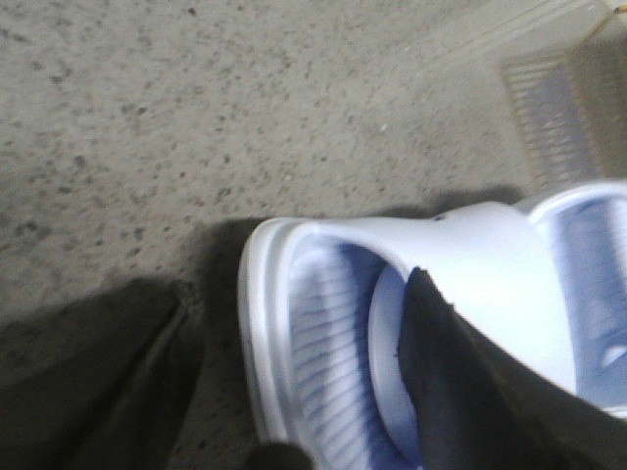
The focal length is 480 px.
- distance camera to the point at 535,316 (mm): 182
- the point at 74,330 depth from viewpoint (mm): 114
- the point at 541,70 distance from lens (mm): 476
